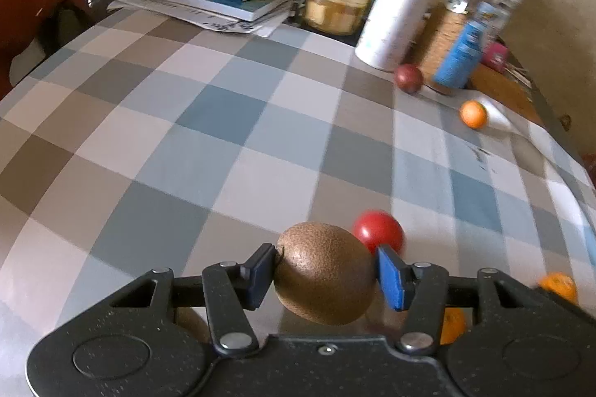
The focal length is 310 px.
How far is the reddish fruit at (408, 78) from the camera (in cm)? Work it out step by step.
True size ≈ 3.8 cm
Edges: (397, 67), (419, 89)
Size in the image = √((419 − 397)² + (89 − 67)²) = 31 px
Depth = focal length × true size ÷ size in the image = 310 × 3.8 ÷ 31 = 38.0 cm
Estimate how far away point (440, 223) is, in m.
0.249
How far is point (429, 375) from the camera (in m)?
0.048
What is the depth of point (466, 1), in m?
0.296
